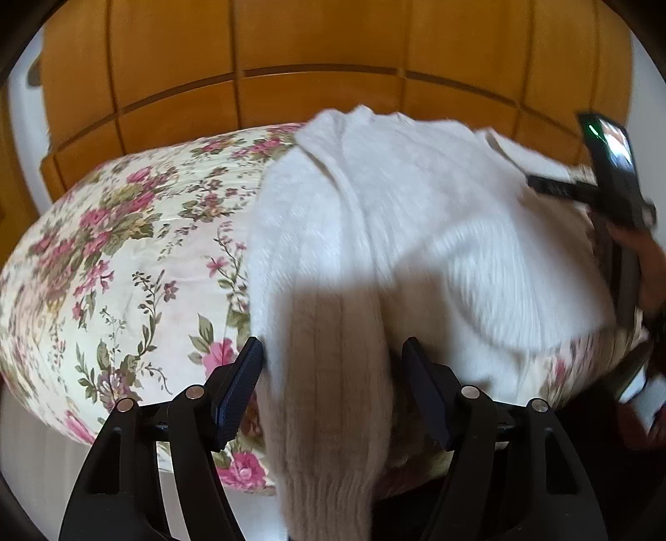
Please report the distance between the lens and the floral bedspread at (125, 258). About 18.9 centimeters.
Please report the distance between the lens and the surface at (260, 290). About 14.7 centimeters.
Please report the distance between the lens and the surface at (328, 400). About 11.6 centimeters.
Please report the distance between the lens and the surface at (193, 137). About 58.0 centimeters.
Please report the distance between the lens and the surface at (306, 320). About 13.9 centimeters.
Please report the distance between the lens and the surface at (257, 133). About 42.2 centimeters.
